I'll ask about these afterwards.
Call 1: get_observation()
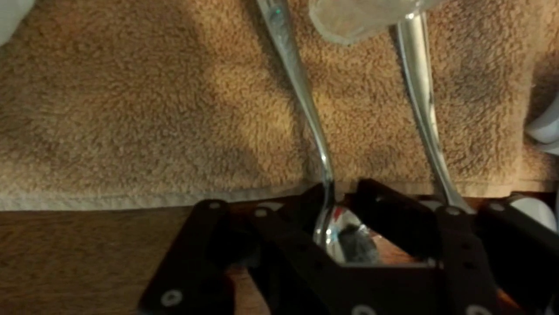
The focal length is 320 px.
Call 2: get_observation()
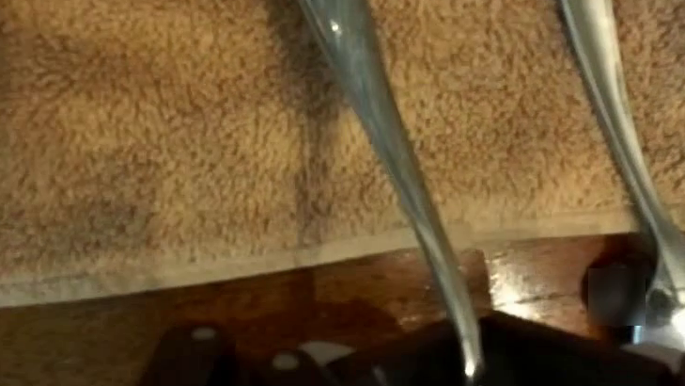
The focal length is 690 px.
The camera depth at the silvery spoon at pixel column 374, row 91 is 17.2 centimetres.
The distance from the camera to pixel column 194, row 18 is 16.8 centimetres.
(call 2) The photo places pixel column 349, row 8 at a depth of 17.0 centimetres.
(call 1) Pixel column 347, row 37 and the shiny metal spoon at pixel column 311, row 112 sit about 4.0 centimetres from each other.
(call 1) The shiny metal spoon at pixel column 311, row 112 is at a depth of 15.0 centimetres.
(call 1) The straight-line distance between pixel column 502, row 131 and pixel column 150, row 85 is 16.7 centimetres.
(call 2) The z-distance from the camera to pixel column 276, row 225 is 17.4 centimetres.
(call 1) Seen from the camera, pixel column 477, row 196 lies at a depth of 16.5 centimetres.
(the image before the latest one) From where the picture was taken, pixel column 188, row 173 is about 14.0 centimetres away.
